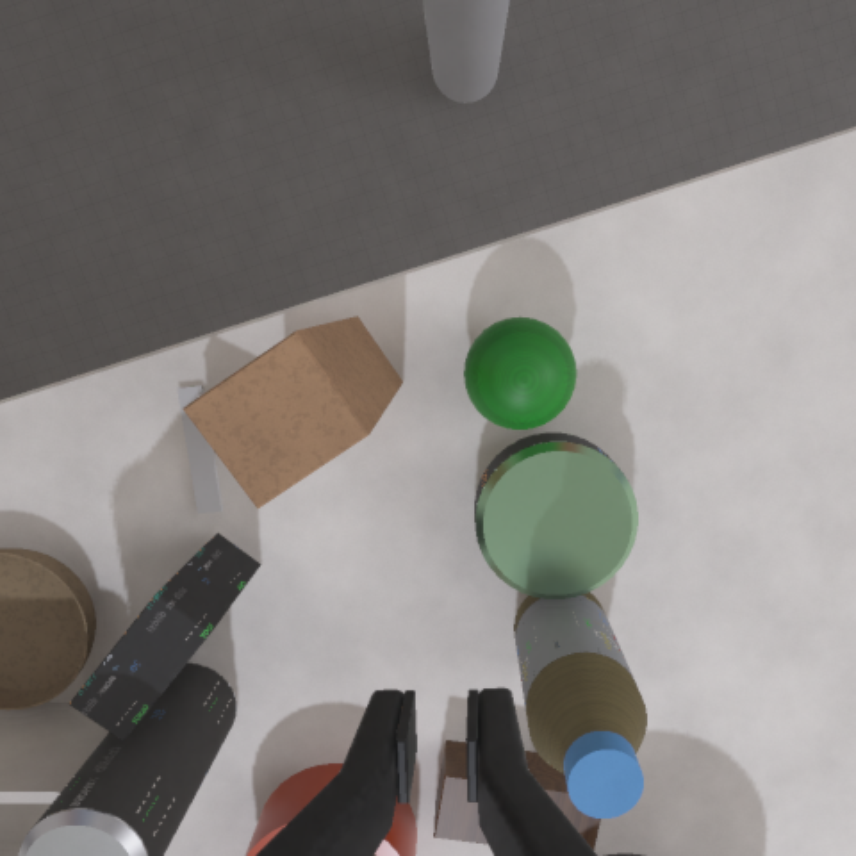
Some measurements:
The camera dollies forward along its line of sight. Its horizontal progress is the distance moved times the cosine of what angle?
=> 80 degrees
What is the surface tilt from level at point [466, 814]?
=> 0 degrees
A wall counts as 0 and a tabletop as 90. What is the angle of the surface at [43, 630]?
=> 90 degrees
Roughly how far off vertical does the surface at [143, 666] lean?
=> 90 degrees
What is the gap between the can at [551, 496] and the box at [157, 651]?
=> 0.12 meters
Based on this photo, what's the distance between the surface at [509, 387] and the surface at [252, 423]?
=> 0.14 meters
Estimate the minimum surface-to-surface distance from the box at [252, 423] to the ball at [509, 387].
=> 0.03 meters
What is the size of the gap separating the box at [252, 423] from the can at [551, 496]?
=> 0.06 meters
